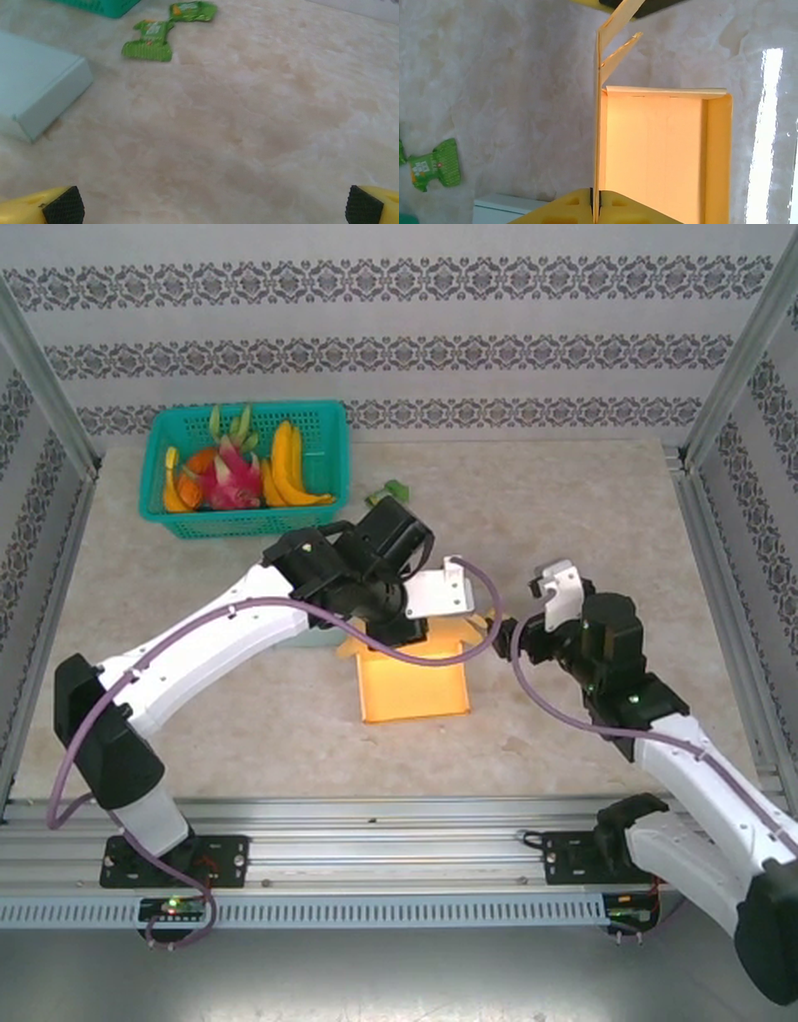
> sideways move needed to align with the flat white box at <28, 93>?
Something like 196 mm to the left.
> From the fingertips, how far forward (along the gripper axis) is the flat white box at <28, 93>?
The flat white box at <28, 93> is 194 mm ahead.
